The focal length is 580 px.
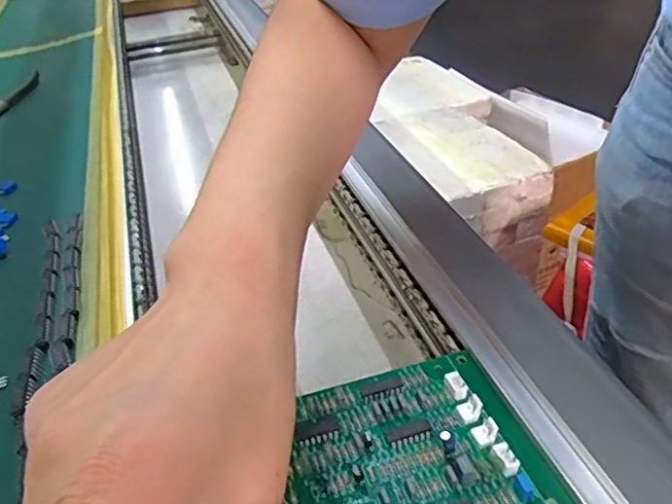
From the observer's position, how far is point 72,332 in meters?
0.277

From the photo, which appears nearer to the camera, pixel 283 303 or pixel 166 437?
pixel 166 437

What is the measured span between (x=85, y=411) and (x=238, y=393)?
40 mm

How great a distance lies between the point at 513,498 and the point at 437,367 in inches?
2.66

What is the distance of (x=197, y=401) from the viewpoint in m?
0.147

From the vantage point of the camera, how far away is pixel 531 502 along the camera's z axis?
0.714 feet

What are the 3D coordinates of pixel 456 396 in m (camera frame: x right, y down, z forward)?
(0.052, 0.063, 0.254)

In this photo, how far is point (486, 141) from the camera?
3.139 feet

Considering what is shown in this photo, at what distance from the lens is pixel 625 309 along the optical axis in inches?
20.03

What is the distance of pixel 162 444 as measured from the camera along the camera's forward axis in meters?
0.134

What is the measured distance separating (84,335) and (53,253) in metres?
0.075

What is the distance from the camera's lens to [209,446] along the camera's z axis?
144 millimetres

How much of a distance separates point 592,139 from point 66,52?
1.088 meters

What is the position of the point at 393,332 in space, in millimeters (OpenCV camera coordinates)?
(43, 60, 438)

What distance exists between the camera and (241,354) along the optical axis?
0.165 metres

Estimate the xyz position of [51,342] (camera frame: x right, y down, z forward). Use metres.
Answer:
(-0.137, 0.043, 0.270)

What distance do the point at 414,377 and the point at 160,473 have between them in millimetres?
155

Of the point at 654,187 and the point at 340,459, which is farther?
the point at 654,187

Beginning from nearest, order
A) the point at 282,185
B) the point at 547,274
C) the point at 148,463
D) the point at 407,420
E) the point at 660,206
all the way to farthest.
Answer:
the point at 148,463 → the point at 282,185 → the point at 407,420 → the point at 660,206 → the point at 547,274

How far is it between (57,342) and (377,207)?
0.205 m

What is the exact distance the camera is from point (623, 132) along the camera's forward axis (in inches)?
17.19

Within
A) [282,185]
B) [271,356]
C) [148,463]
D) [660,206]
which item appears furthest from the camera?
[660,206]

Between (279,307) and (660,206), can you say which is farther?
(660,206)
